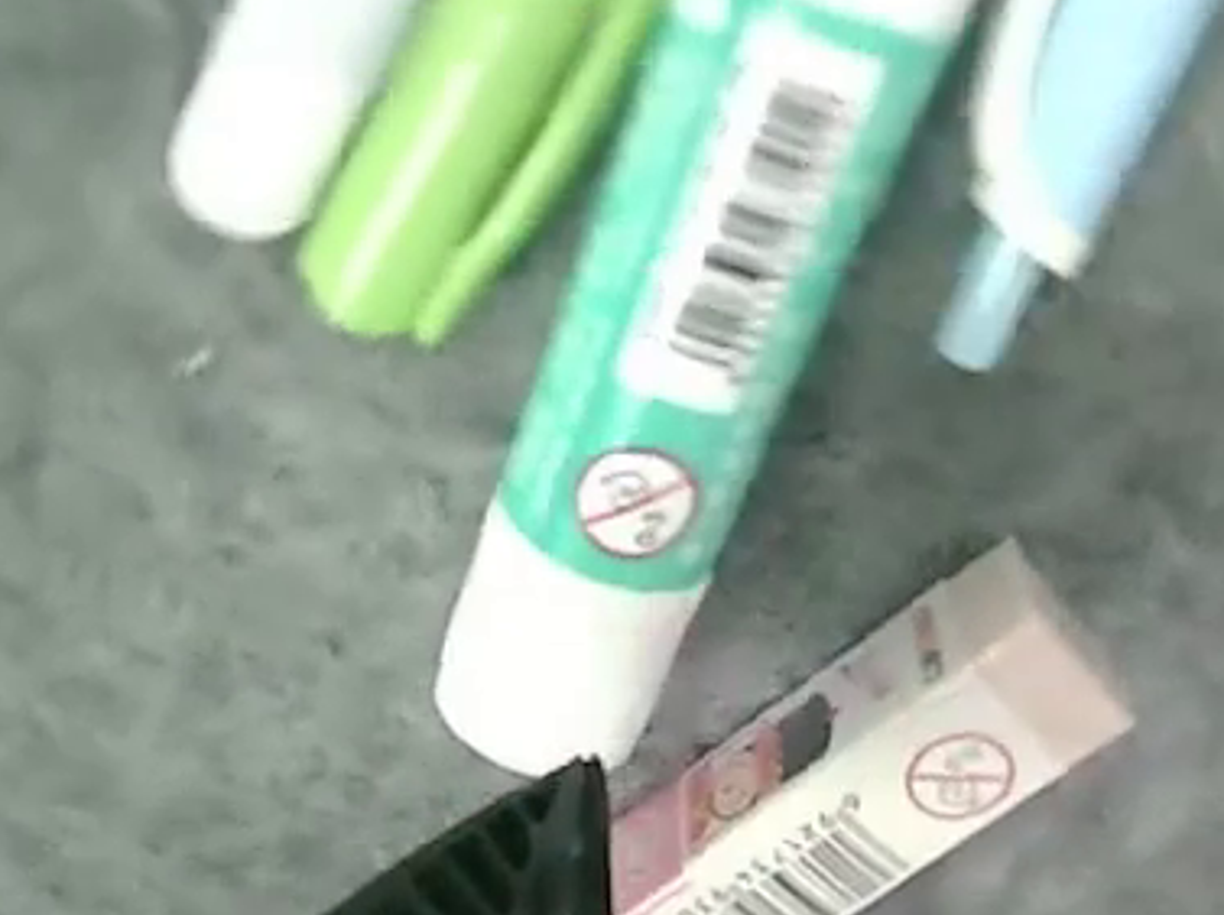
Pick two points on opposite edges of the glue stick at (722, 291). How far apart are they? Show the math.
Actual size ≈ 1.9 cm
Edges: (586, 230), (817, 334)
Size in the image = √((817 − 586)² + (334 − 230)²) = 253 px
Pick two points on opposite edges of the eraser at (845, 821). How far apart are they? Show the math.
Actual size ≈ 2.1 cm
Edges: (767, 707), (894, 891)
Size in the image = √((894 − 767)² + (891 − 707)²) = 224 px
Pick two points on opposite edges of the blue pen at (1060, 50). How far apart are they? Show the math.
Actual size ≈ 1.4 cm
Edges: (993, 20), (1170, 101)
Size in the image = √((1170 − 993)² + (101 − 20)²) = 195 px
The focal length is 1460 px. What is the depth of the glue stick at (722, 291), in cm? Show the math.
Depth = focal length × actual size / size in the image = 1460 × 1.9 / 253 = 11.0 cm
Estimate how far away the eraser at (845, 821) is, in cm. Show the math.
Depth = focal length × actual size / size in the image = 1460 × 2.1 / 224 = 13.7 cm
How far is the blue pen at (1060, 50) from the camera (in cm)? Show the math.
Depth = focal length × actual size / size in the image = 1460 × 1.4 / 195 = 10.5 cm
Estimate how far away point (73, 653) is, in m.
0.14
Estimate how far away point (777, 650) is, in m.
0.14
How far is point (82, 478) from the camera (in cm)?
13.4
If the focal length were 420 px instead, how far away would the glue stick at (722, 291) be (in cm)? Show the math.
Depth = focal length × actual size / size in the image = 420 × 1.9 / 253 = 3.2 cm
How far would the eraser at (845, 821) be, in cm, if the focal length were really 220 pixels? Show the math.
Depth = focal length × actual size / size in the image = 220 × 2.1 / 224 = 2.1 cm
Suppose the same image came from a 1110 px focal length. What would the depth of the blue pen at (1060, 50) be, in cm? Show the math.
Depth = focal length × actual size / size in the image = 1110 × 1.4 / 195 = 8.0 cm
